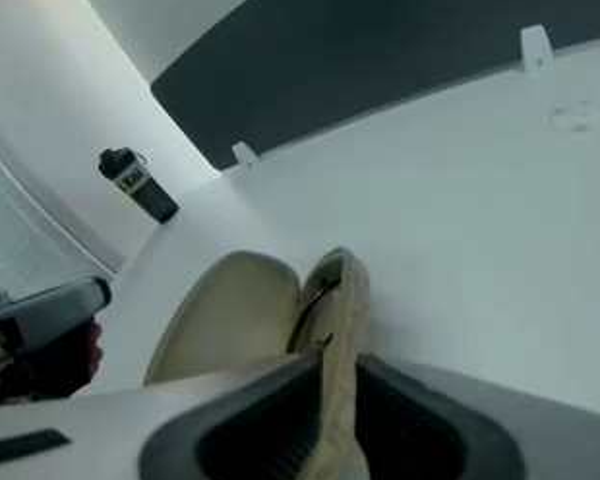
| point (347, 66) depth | 38 centimetres |
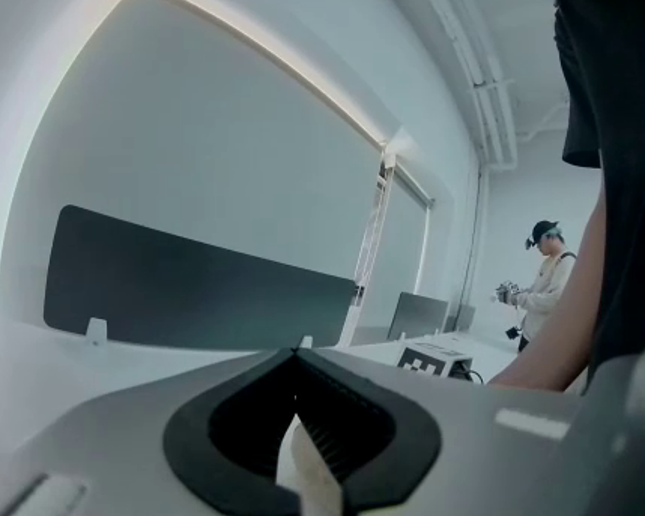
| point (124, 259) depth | 33 centimetres |
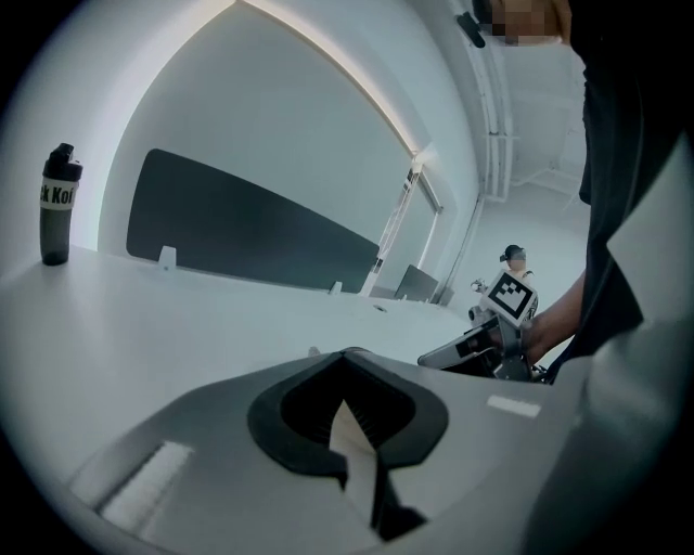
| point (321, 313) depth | 45 centimetres |
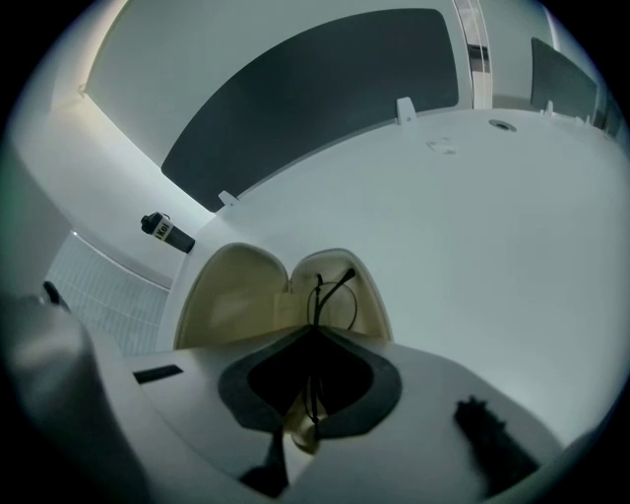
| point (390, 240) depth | 15 centimetres |
